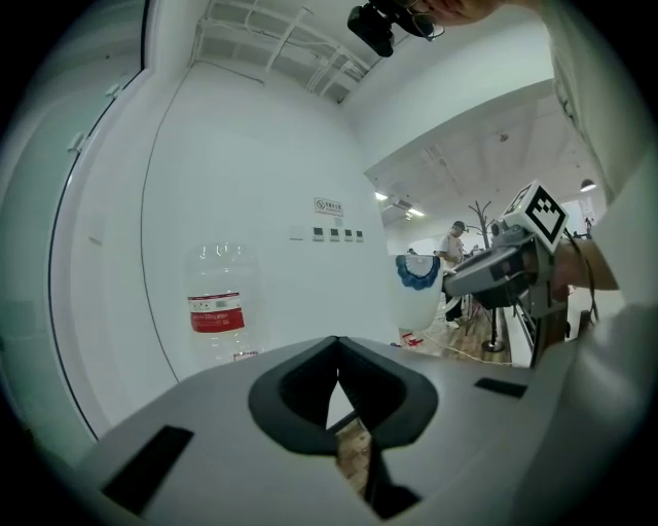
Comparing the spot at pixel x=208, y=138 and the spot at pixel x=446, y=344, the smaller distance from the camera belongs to the spot at pixel x=208, y=138.
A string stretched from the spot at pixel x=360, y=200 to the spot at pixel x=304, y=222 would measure 65 centimetres.
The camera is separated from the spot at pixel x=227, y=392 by 4 centimetres.
